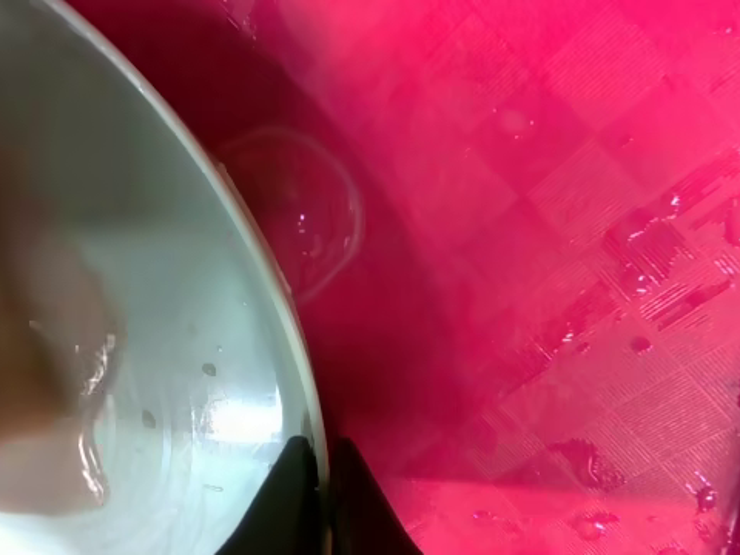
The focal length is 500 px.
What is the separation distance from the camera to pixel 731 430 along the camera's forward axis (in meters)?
0.086

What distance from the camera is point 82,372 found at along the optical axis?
0.105 meters

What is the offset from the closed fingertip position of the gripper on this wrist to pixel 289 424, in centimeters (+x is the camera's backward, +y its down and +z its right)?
(-0.2, -0.6, -0.6)

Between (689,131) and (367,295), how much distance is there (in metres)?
0.054

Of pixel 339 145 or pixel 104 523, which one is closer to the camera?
pixel 339 145

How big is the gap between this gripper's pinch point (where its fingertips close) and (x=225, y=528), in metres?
0.031

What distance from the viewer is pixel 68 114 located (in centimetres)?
8.9

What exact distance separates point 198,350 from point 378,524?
0.171 ft

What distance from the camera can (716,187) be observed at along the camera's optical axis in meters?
0.076

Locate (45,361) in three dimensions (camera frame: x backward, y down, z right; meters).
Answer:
(-0.106, 0.019, -0.074)

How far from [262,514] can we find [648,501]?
0.069 metres

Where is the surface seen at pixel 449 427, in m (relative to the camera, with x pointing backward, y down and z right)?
(-0.095, 0.028, 0.015)

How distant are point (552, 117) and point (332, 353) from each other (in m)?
0.055

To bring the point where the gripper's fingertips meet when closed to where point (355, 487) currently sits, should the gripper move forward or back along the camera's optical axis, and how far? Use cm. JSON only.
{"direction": "back", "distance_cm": 2.3}

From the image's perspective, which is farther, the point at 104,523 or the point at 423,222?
the point at 104,523

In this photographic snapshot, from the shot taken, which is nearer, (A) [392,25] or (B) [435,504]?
(A) [392,25]

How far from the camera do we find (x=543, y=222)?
0.082 meters

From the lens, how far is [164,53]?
8.5cm

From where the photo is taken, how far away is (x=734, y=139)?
0.074m

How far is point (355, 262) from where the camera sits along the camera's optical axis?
9.0 cm

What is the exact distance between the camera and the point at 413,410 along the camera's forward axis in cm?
9.6

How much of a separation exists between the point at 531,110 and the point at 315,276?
45mm

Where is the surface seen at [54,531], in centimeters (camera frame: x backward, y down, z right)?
(-11.9, 6.5, -8.0)

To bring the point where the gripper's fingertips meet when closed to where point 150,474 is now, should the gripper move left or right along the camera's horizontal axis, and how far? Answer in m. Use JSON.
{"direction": "left", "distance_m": 0.040}

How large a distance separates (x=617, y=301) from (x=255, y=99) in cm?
6.8
